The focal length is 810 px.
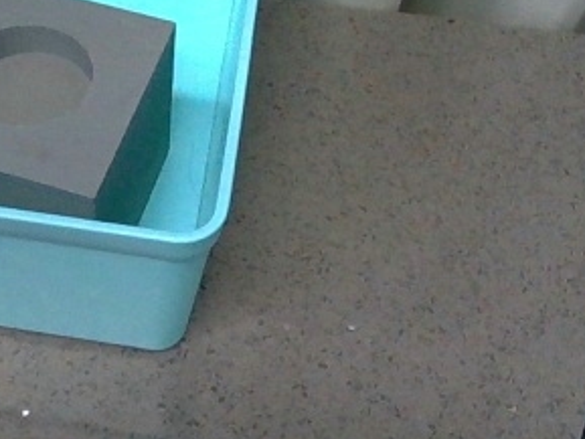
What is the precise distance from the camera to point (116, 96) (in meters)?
0.290

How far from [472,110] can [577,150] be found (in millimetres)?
53

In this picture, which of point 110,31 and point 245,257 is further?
point 245,257

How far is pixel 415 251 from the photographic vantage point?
14.55 inches

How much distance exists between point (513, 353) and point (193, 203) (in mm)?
150

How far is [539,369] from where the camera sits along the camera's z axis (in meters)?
0.346

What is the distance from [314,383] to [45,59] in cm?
16.7

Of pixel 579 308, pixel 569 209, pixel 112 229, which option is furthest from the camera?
pixel 569 209

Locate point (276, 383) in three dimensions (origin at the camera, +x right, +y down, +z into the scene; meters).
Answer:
(-0.007, 0.065, 0.321)

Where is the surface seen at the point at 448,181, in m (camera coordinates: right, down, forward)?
(0.071, -0.018, 0.396)

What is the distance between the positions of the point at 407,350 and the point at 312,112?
13.2 centimetres

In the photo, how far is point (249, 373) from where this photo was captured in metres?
0.322

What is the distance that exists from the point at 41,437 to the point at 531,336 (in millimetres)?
206

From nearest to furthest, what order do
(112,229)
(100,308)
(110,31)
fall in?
(112,229) → (100,308) → (110,31)

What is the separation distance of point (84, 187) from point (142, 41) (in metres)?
0.073

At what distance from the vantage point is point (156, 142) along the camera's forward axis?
345 mm

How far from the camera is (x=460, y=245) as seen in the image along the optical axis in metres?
0.375

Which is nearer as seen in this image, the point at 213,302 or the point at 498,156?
the point at 213,302

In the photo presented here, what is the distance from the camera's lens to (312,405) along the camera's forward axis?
12.57 inches

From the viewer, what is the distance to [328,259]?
1.178ft

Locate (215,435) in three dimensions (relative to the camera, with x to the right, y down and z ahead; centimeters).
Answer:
(-3.0, 8.3, 30.5)

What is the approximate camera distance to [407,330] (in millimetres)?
346
